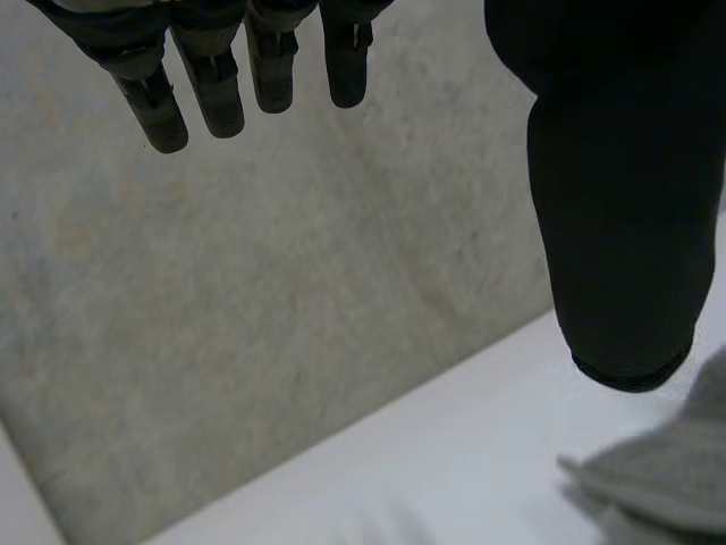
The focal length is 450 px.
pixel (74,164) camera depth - 23.8 inches
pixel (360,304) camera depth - 26.4 inches
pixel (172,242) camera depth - 24.6 inches
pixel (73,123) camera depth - 23.9 inches
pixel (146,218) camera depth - 24.4 inches
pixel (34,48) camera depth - 23.6 inches
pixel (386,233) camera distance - 26.9 inches
